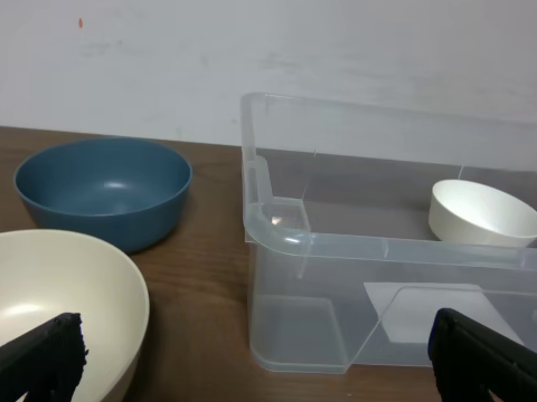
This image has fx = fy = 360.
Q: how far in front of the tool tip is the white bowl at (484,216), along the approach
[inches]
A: 11.7 in
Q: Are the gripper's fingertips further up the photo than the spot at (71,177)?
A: nope
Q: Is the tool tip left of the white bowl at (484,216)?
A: yep
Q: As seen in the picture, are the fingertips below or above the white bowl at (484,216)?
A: below
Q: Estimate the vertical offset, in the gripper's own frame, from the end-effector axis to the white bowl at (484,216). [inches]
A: down by 5.0 in
